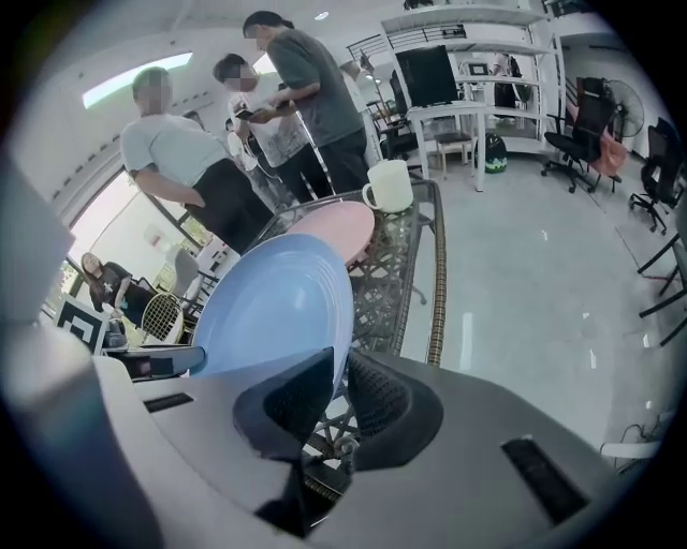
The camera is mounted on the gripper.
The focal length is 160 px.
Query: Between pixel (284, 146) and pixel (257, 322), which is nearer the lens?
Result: Between pixel (257, 322) and pixel (284, 146), the one closer to the camera is pixel (257, 322).
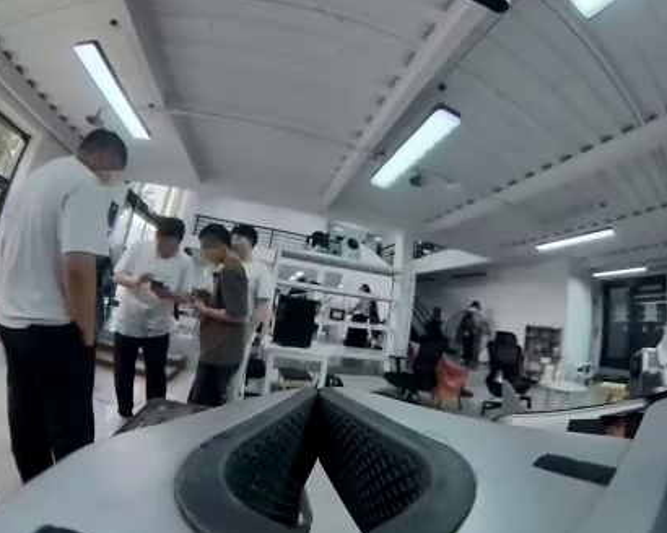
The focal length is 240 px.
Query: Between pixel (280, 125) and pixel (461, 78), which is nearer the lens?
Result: Between pixel (461, 78) and pixel (280, 125), the one closer to the camera is pixel (461, 78).
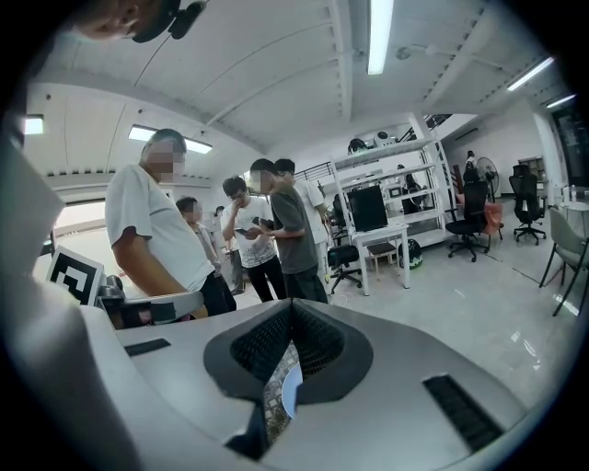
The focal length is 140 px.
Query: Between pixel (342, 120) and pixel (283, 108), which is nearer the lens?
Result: Between pixel (283, 108) and pixel (342, 120), the one closer to the camera is pixel (283, 108).
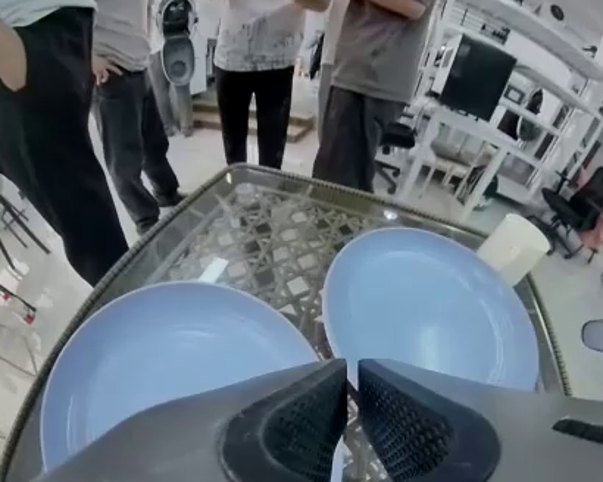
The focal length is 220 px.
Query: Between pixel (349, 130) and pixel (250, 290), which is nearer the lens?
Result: Between pixel (250, 290) and pixel (349, 130), the one closer to the camera is pixel (250, 290).
